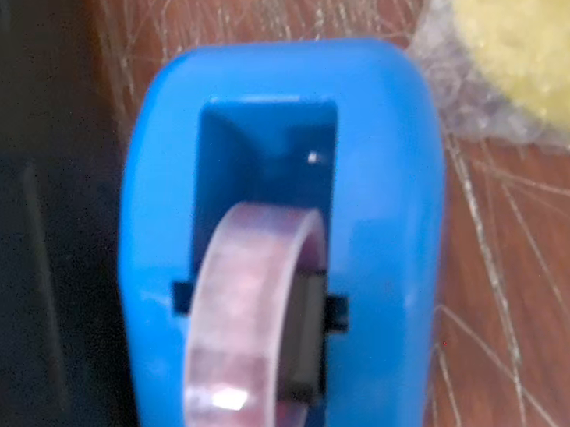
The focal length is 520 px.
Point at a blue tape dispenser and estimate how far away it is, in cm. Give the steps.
Pixel: (285, 130)
Opposite edges: (132, 368), (425, 391)
Size in the image = √((425 - 132)² + (391 - 368)²) = 294 px
Actual size ≈ 5.1 cm
Distance = focal length × actual size / size in the image = 520 × 5.1 / 294 = 9.0 cm
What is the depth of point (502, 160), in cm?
11.5
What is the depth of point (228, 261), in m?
0.079
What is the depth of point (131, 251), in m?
0.092
